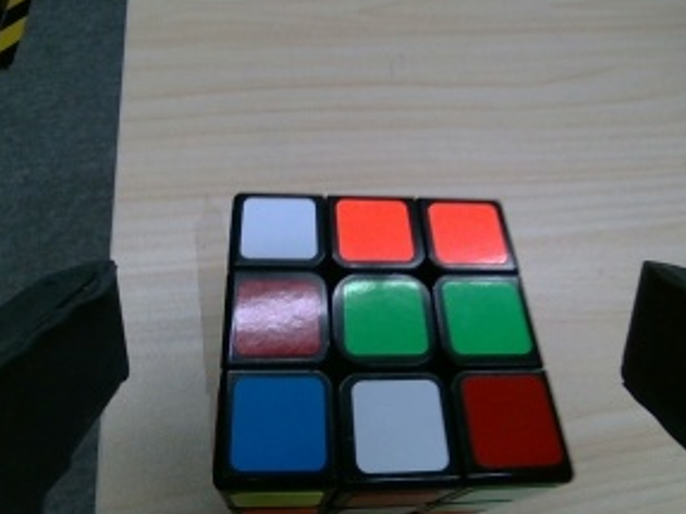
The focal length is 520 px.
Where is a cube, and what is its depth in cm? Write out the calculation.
Pixel: (388, 417)
Endpoints: (221, 360), (541, 360)
Apparent span = 541 − 221 = 320 px
Physical span ≈ 5.5 cm
Distance from the camera = focal length × physical span / apparent span = 520 × 5.5 / 320 = 8.9 cm
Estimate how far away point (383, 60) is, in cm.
22.1
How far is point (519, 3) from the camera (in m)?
0.25
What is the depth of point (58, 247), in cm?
85.1
